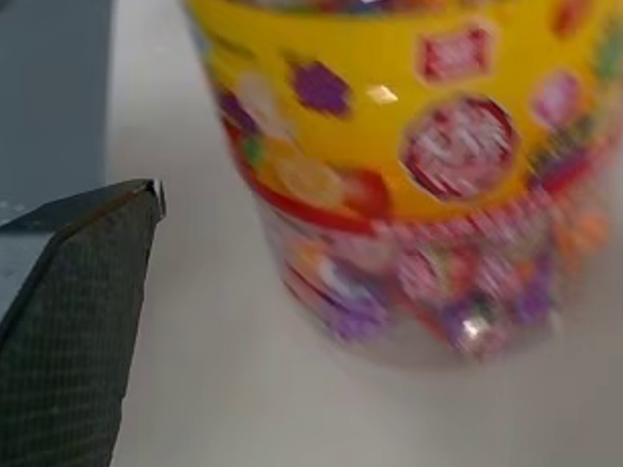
Which one is more in the foreground, the spot at pixel 372,216 or the jar at pixel 414,78?

the jar at pixel 414,78

Camera-to-spot at pixel 435,218 range?

approximately 0.210m

The spot at pixel 599,122 is less than 0.4m from camera, true? (Y/N)

Y

How far away does the spot at pixel 603,90 sit from the point where this was shot?

approximately 0.208m

At what distance from the camera does the spot at pixel 561,149 appear?

approximately 0.209m

Tell me the distance from the viewpoint to the spot at pixel 431,271.

approximately 0.230m

